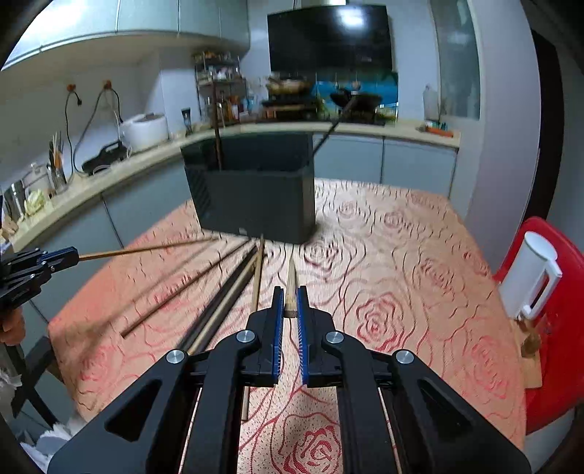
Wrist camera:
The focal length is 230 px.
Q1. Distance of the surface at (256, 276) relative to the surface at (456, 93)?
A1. About 1319 millimetres apart.

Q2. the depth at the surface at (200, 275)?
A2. It's 301 millimetres away.

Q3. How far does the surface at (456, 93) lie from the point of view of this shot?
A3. About 750 millimetres.

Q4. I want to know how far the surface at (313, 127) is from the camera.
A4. Approximately 1051 millimetres.

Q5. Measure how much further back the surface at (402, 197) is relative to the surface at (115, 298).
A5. Roughly 216 millimetres farther from the camera.

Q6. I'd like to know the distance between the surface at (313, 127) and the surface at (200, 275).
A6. I get 1010 millimetres.

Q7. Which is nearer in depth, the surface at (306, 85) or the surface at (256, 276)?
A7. Pretty sure it's the surface at (256, 276).

